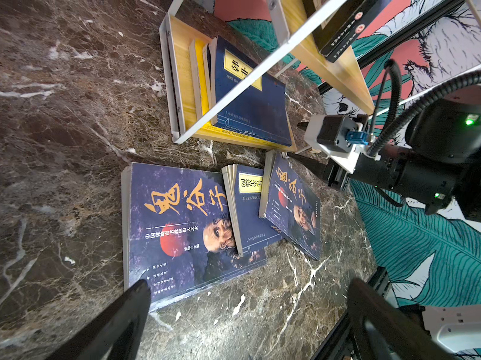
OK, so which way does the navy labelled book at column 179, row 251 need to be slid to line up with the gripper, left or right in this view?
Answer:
right
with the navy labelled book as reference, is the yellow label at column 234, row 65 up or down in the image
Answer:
up
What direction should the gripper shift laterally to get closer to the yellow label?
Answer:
left
